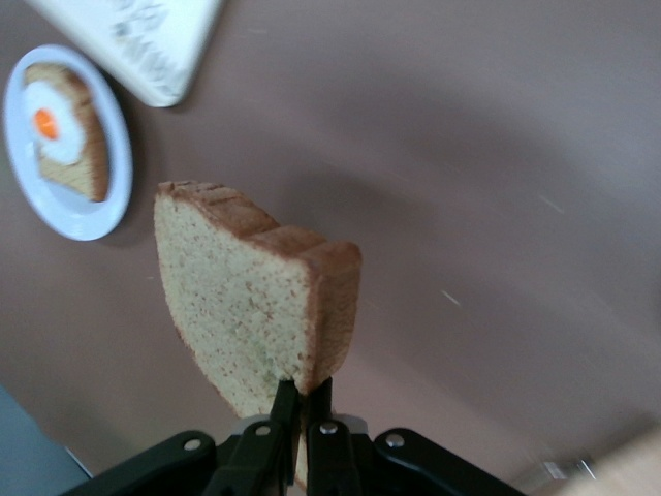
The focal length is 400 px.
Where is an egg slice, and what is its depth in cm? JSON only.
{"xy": [58, 129], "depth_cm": 43.5}
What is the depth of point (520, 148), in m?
0.288
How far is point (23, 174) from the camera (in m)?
0.514
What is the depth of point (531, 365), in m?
0.326
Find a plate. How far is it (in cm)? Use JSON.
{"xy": [81, 219], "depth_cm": 48.8}
